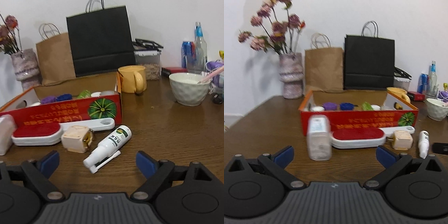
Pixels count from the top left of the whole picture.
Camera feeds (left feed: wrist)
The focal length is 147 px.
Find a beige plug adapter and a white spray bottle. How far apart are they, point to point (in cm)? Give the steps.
Beige plug adapter: at (77, 138), depth ≈ 24.0 cm
White spray bottle: at (110, 145), depth ≈ 22.2 cm
Difference in the image plane ≈ 5.3 cm
Depth difference = 24.0 - 22.2 = 1.8 cm
Total distance = √(difference in the image plane² + depth difference²) = √(5.3² + 1.8²) = 5.6 cm
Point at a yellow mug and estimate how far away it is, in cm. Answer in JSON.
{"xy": [133, 79], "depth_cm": 44.5}
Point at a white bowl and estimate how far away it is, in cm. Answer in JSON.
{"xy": [189, 88], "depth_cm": 29.5}
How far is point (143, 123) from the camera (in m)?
0.303
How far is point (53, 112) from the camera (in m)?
0.310
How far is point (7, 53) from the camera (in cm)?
59.3
